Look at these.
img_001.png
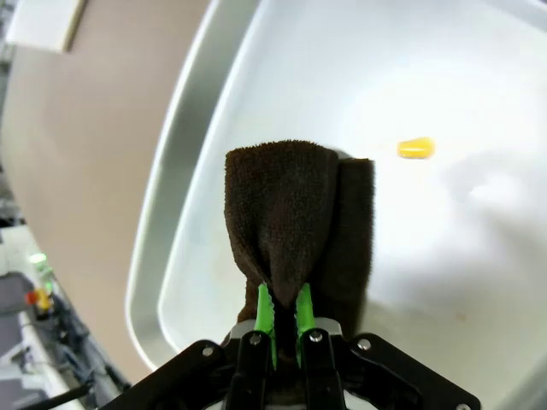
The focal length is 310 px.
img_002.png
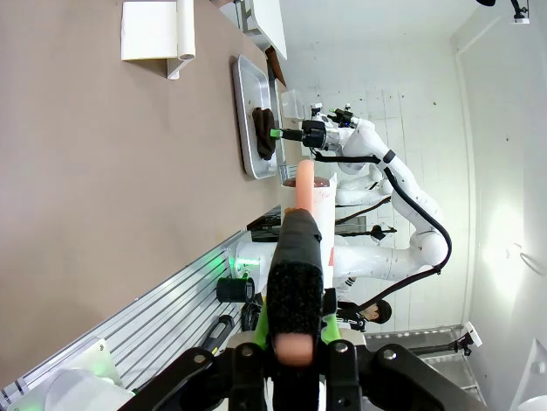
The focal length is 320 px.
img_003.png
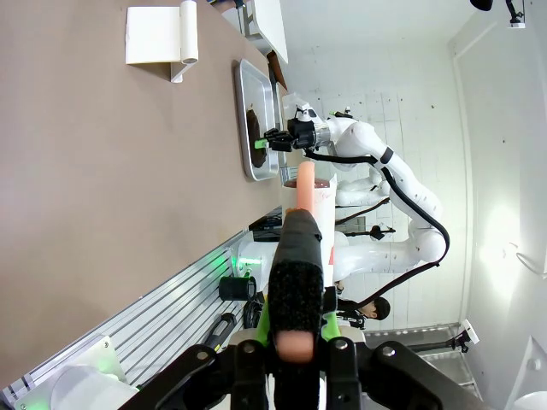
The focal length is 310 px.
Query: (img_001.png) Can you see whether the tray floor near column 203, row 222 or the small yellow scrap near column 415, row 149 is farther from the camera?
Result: That would be the tray floor.
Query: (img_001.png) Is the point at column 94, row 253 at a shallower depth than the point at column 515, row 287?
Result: nope
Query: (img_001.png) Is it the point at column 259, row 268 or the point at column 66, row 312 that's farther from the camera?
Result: That's the point at column 66, row 312.
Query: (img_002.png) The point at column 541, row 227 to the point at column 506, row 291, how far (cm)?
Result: Close to 97.5 cm.
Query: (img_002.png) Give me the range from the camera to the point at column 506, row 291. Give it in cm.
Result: About 262.6 cm from the camera.
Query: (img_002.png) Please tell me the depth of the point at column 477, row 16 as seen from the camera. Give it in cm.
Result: Estimated at 242.3 cm.
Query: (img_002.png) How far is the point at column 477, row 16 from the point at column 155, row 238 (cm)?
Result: Estimated: 366.0 cm.
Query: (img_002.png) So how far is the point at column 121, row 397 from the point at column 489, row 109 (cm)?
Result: Looks like 369.8 cm.
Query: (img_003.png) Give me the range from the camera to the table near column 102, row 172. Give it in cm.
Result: 34.7 cm, roughly.
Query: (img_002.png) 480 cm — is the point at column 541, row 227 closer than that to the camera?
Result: yep
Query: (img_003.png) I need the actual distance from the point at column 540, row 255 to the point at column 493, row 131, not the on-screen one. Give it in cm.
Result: Estimated: 140.3 cm.
